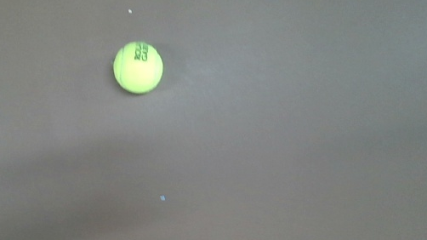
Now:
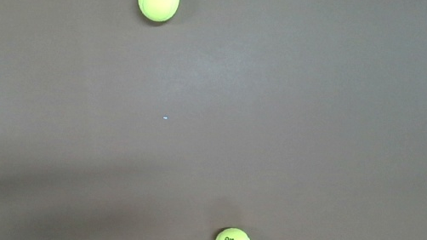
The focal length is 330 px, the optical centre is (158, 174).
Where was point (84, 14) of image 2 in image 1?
[52, 92]
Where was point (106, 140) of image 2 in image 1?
[98, 232]
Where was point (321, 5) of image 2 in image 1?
[327, 47]
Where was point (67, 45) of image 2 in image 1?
[37, 131]
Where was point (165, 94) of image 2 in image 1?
[159, 170]
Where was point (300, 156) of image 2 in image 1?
[323, 217]
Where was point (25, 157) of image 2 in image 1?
out of view
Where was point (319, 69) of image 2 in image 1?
[333, 118]
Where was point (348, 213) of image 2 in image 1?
out of view
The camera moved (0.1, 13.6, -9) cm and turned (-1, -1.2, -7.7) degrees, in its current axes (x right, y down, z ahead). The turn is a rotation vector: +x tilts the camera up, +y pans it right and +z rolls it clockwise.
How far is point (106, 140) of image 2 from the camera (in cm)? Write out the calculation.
In image 1: (98, 232)
Lens distortion: small
With the camera's turn undone = (98, 232) rotated by (1, 1.2, 7.7) degrees = (98, 218)
Parallax in y = 218 − 140 = 78 px
Pixels from centre = 218 − 174 = 44 px
Depth = (focal length × move down − pixels from centre × move ahead) / parallax = (330 × 13.6 − 44 × (-9)) / 78 = (4488 − (-396)) / 78 = 4884 / 78 = 62.6 cm
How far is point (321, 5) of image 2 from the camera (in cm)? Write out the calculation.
In image 1: (327, 47)
Lens distortion: small
With the camera's turn undone = (327, 47) rotated by (1, 1.2, 7.7) degrees = (353, 64)
Parallax in y = 64 − 5 = 59 px
Pixels from centre = 64 − 174 = -110 px
Depth = (focal length × move down − pixels from centre × move ahead) / parallax = (330 × 13.6 − (-110) × (-9)) / 59 = (4488 − 990) / 59 = 3498 / 59 = 59.3 cm
